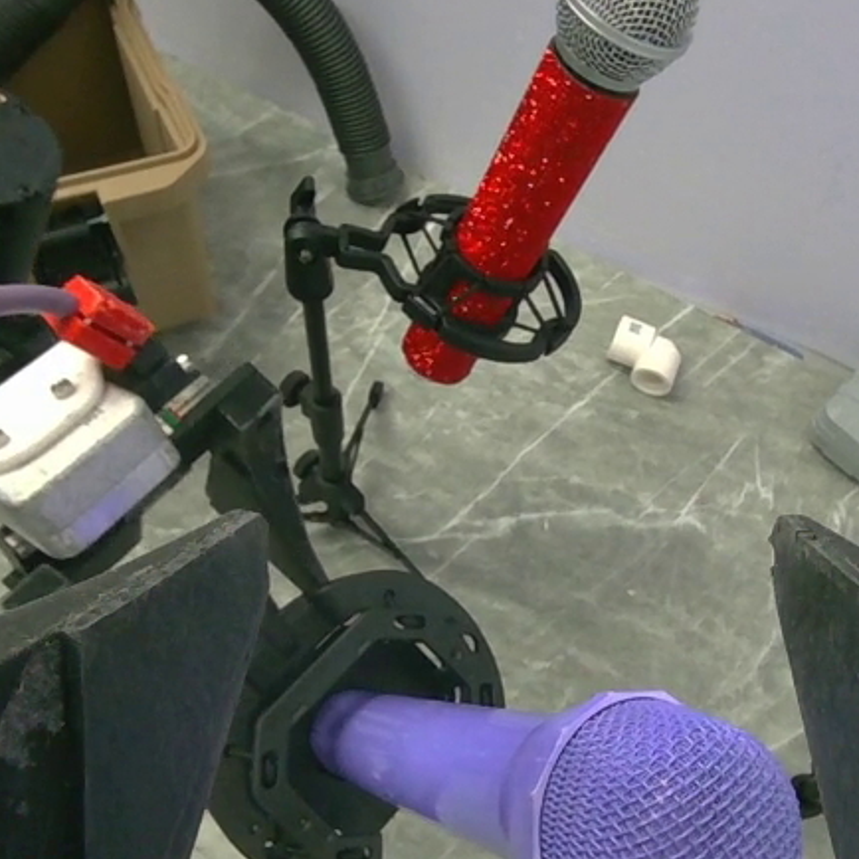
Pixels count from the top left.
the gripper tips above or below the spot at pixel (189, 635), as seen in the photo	Above
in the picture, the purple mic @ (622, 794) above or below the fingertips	Below
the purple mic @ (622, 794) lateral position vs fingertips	Right by 0.019 m
